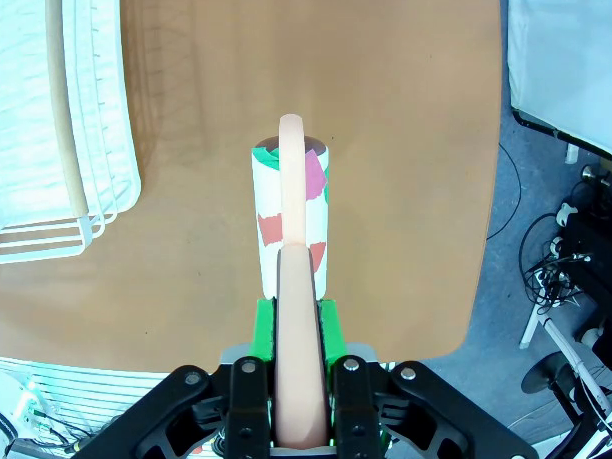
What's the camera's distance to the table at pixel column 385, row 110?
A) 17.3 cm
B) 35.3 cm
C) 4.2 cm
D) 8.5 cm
B) 35.3 cm
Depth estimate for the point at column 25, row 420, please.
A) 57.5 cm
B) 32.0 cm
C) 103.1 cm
A) 57.5 cm
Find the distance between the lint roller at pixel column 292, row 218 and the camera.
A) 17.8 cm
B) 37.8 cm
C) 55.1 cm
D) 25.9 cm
A) 17.8 cm
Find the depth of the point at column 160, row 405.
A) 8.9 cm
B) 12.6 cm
A) 8.9 cm
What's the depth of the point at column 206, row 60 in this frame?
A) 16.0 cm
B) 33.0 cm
B) 33.0 cm
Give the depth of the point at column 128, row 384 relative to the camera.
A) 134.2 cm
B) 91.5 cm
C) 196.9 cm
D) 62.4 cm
D) 62.4 cm
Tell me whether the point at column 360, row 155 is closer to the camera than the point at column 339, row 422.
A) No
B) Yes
A) No
